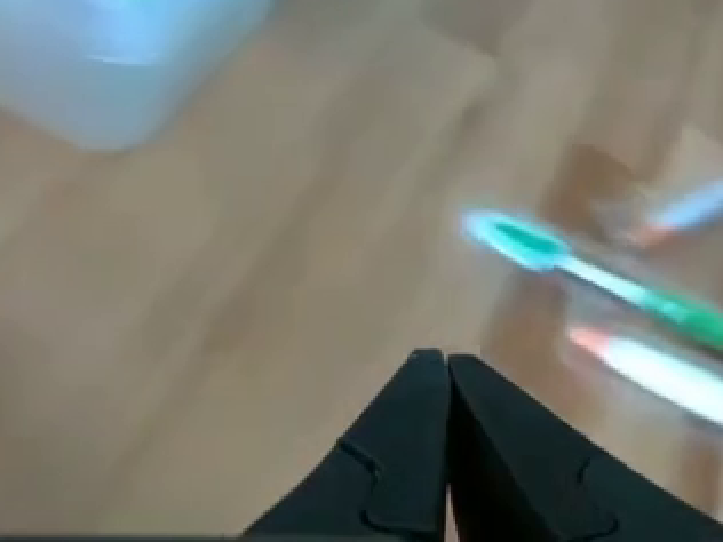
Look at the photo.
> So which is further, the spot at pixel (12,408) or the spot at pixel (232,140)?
the spot at pixel (232,140)
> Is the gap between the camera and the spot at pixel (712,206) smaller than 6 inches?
no
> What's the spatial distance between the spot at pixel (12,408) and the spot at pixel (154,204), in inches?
2.9 inches
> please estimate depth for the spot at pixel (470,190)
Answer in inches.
10.7 inches
